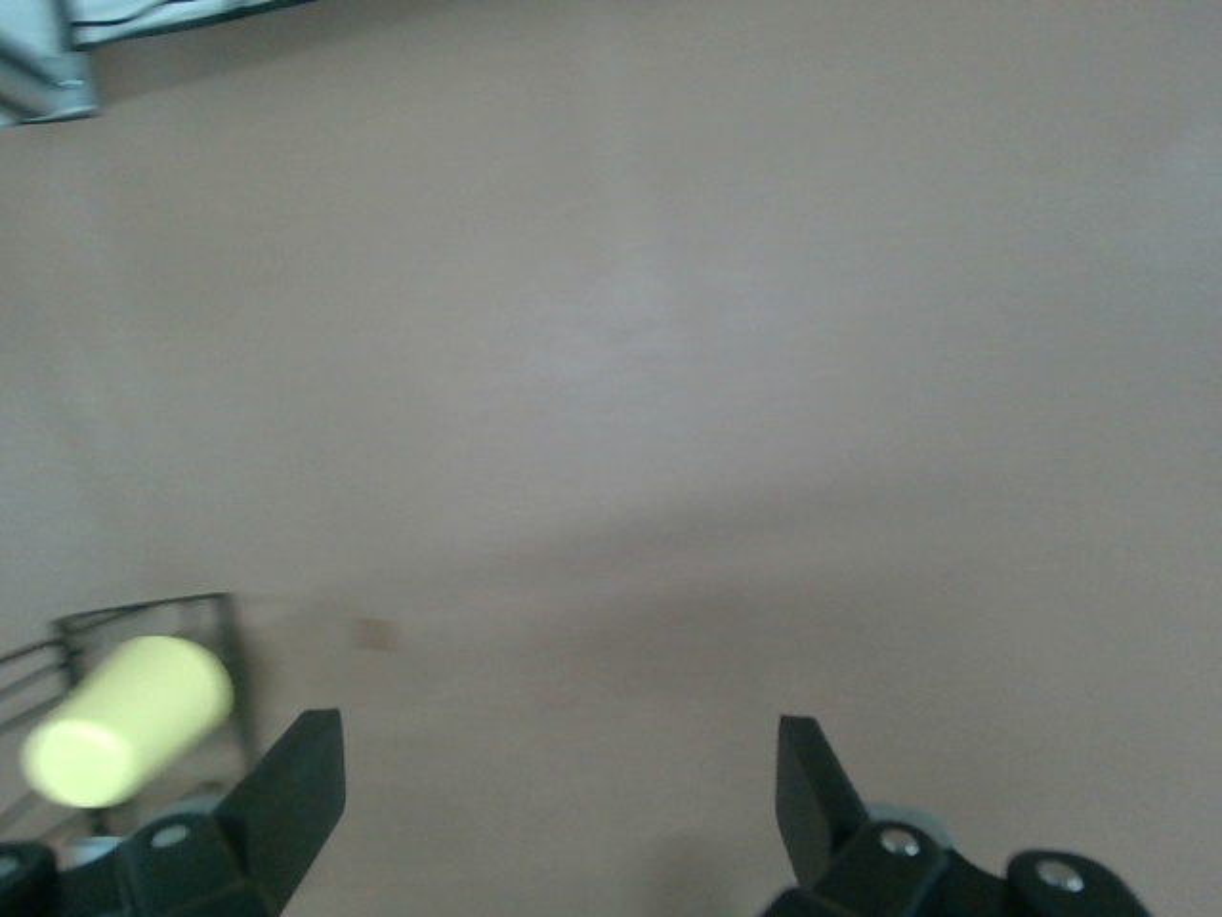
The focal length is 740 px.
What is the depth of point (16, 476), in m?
0.555
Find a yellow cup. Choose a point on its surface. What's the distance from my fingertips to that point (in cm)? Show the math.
Where the fingertips would meet: at (567, 730), depth ≈ 16.4 cm
Yellow cup: at (159, 696), depth ≈ 44.8 cm
Ahead = object depth - fingertip depth = 44.8 - 16.4 = 28.4 cm
Right of the fingertips ≈ -26.9 cm
Down from the fingertips ≈ 8.4 cm
Distance = √(ahead² + right² + down²) = √(28.4² + (-26.9)² + 8.4²) = 40.0 cm
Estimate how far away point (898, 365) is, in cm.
51.9
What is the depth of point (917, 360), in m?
0.518
